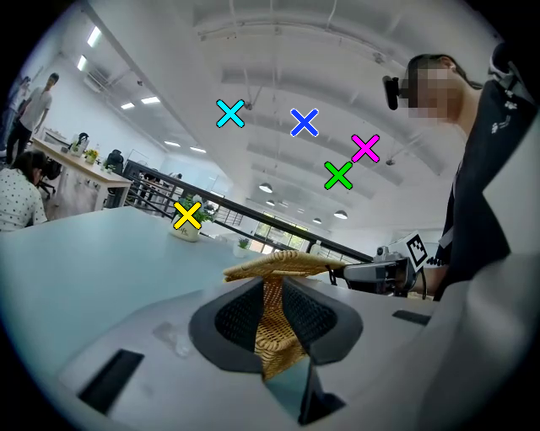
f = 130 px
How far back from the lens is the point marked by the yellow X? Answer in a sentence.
The range from the camera to the point marked by the yellow X is 0.45 metres.
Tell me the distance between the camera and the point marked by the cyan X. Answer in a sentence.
Measured from the camera, the point marked by the cyan X is 3.00 metres away.
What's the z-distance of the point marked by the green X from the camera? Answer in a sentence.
From where the picture was taken, the point marked by the green X is about 4.10 metres away.
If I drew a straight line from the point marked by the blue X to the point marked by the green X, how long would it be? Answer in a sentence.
The 3D distance between the point marked by the blue X and the point marked by the green X comes to 2.20 metres.
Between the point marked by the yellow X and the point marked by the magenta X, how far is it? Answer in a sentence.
The distance separating the point marked by the magenta X and the point marked by the yellow X is roughly 3.92 metres.
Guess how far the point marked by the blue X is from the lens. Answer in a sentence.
From the viewpoint of this photo, the point marked by the blue X is 2.80 metres away.
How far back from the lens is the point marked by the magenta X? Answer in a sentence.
The estimated depth of the point marked by the magenta X from the camera is 2.64 metres.
